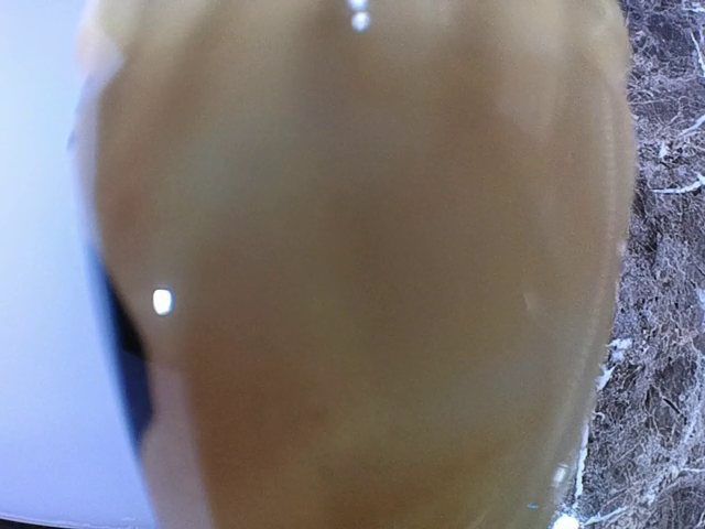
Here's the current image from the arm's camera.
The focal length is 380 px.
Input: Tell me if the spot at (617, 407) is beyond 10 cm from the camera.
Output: Yes
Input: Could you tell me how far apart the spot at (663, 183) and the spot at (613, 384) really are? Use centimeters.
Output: 16.2
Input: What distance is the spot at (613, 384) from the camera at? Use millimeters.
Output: 218
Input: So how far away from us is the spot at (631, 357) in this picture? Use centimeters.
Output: 21.3
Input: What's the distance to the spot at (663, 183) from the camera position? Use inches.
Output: 8.7
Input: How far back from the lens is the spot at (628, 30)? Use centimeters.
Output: 25.4
